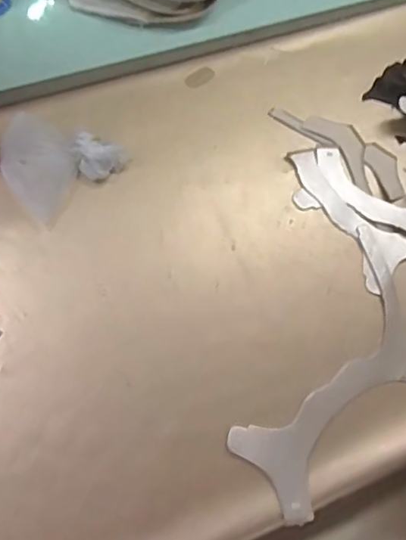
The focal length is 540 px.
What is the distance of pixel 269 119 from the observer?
679 mm

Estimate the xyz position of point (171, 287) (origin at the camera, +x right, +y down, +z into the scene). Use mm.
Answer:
(-35, 15, 598)

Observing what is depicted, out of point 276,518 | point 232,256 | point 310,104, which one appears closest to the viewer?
point 276,518

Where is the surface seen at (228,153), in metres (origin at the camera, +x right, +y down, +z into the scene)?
(0.032, -0.146, 0.658)

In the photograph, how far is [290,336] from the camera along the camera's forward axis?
595 millimetres

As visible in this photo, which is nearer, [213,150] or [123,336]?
[123,336]

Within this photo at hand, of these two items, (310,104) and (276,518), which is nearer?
(276,518)

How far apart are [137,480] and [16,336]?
18.1 cm

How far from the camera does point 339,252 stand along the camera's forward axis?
63.5cm

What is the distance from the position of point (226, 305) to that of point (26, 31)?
0.443 metres

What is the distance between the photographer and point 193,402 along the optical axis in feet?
1.882

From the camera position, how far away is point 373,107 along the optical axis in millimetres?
701

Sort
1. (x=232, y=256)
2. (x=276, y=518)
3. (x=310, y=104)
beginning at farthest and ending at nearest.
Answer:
1. (x=310, y=104)
2. (x=232, y=256)
3. (x=276, y=518)

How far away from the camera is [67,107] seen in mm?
635

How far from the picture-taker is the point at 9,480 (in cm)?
54.0

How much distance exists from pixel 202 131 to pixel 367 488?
0.418m

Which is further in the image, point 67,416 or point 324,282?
point 324,282

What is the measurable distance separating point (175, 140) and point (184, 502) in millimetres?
385

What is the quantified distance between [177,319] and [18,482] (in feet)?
0.688

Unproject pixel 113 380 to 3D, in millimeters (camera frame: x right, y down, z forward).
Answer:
(-91, 107, 570)

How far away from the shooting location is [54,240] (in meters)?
0.600

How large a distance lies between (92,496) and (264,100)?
1.595 feet

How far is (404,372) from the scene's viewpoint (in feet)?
1.976
